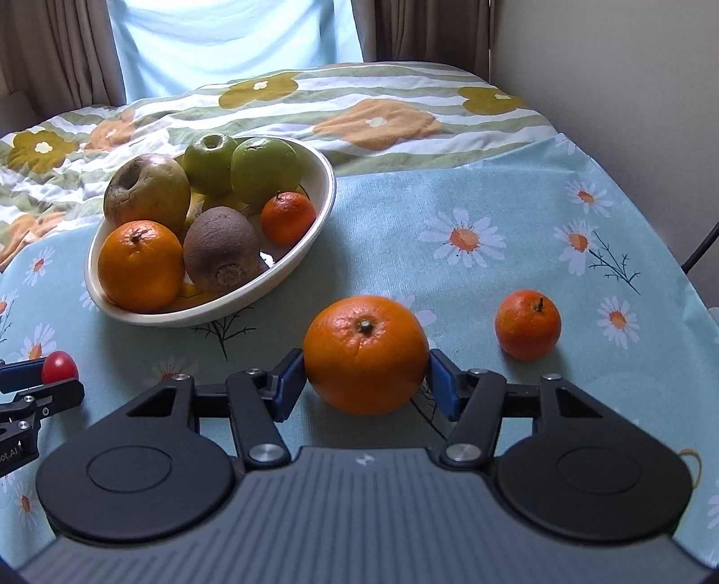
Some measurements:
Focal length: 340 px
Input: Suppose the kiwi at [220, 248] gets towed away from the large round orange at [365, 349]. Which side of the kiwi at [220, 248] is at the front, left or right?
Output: left
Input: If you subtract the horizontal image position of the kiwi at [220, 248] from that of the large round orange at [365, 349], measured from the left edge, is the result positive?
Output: yes
